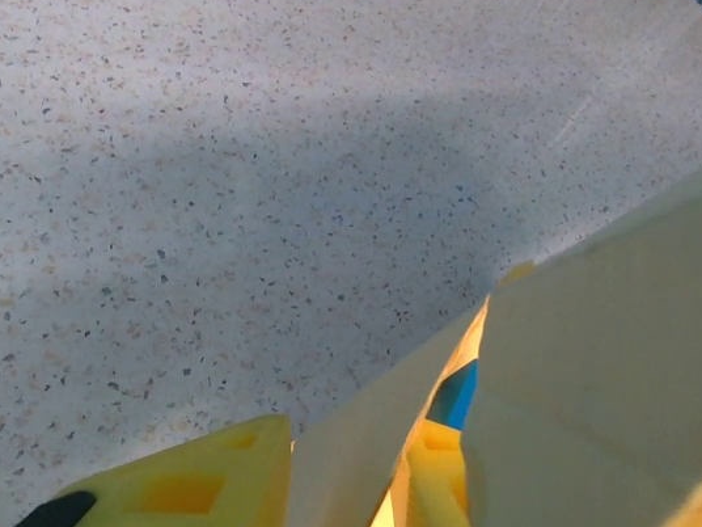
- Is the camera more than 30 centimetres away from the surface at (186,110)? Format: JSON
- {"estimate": false}
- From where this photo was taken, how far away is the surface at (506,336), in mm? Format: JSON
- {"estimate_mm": 74}
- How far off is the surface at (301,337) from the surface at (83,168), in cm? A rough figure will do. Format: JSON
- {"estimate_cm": 12}
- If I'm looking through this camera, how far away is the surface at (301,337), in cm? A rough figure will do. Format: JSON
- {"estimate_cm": 21}
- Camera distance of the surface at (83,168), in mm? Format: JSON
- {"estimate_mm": 219}
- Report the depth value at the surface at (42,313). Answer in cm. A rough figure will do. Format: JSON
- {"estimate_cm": 18}
